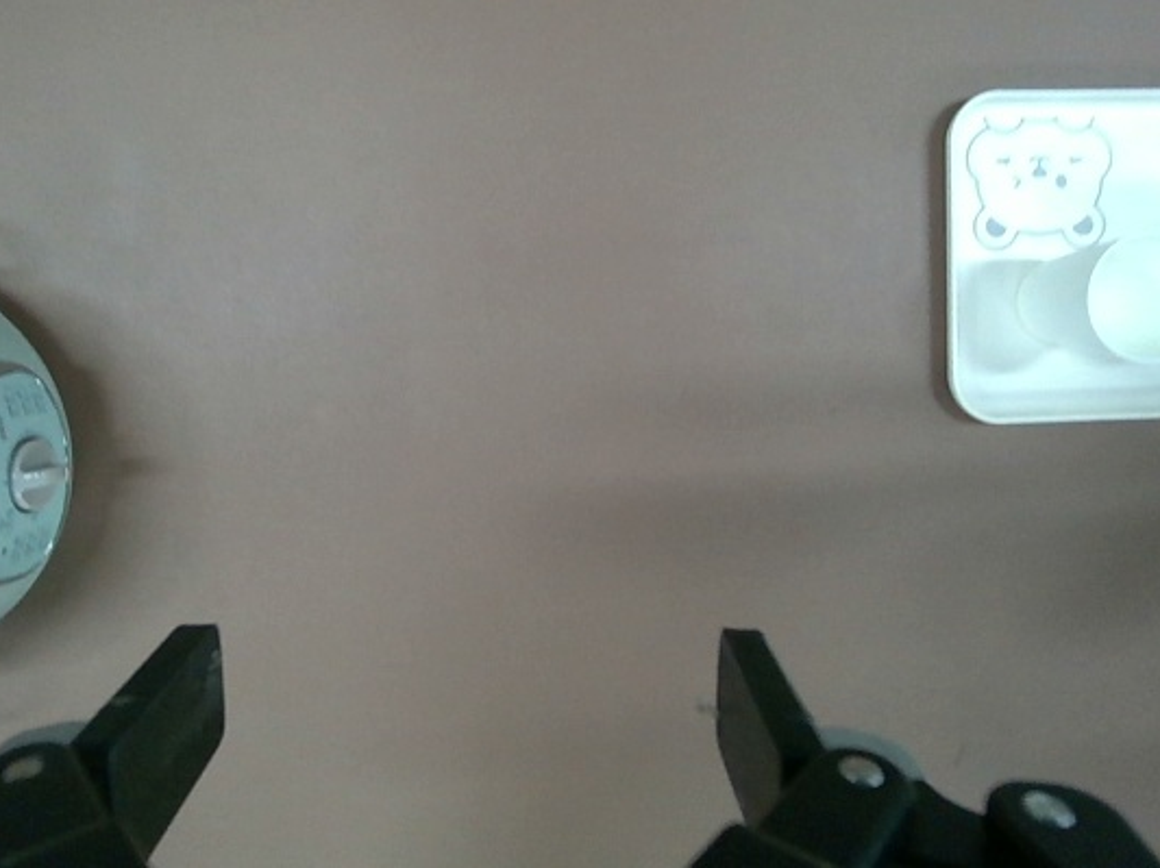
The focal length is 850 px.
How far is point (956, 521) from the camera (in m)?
0.57
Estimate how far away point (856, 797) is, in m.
0.10
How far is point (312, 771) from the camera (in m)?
0.56
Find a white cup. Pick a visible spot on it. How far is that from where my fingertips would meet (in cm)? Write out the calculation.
Where the fingertips would meet: at (469, 674), depth ≈ 16.4 cm
White cup: at (1132, 296), depth ≈ 48.3 cm
Ahead = object depth - fingertip depth = 48.3 - 16.4 = 31.9 cm
Right of the fingertips ≈ 36.3 cm
Down from the fingertips ≈ -9.6 cm
Total distance = √(ahead² + right² + down²) = √(31.9² + 36.3² + (-9.6)²) = 49.3 cm
